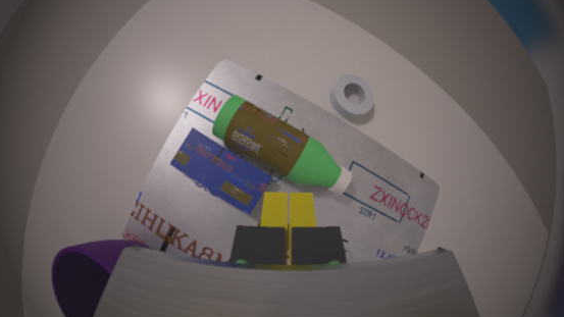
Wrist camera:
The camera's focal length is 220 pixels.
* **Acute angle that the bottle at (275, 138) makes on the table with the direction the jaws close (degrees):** 28°
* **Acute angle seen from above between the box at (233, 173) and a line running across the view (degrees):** 30°
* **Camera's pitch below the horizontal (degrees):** 79°
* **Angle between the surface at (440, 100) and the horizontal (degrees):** 0°
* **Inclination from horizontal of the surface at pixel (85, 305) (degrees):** 86°
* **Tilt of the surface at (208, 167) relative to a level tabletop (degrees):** 0°
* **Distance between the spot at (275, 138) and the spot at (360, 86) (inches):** 6in
